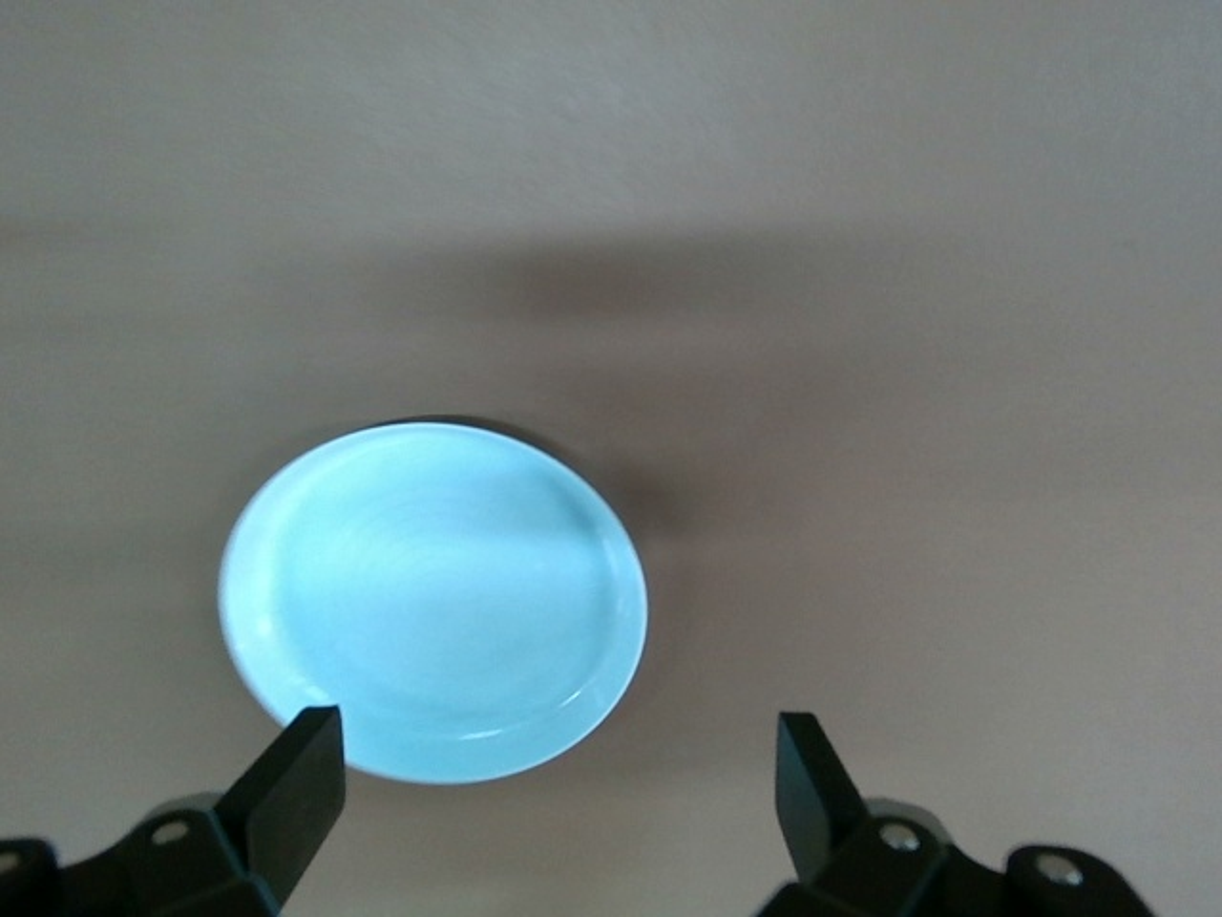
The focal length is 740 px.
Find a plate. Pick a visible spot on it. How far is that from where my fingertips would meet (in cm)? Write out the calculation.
Where the fingertips would meet: pixel (567, 730), depth: about 16.4 cm
Plate: pixel (426, 577), depth: about 34.0 cm
Forward = object depth - fingertip depth = 34.0 - 16.4 = 17.6 cm
Right of the fingertips: about -7.6 cm
Down from the fingertips: about -0.6 cm
Total distance = sqrt(forward^2 + right^2 + down^2) = sqrt(17.6^2 + (-7.6)^2 + (-0.6)^2) = 19.2 cm
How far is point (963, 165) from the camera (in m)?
0.291
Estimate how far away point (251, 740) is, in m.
0.368
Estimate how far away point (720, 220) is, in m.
0.293
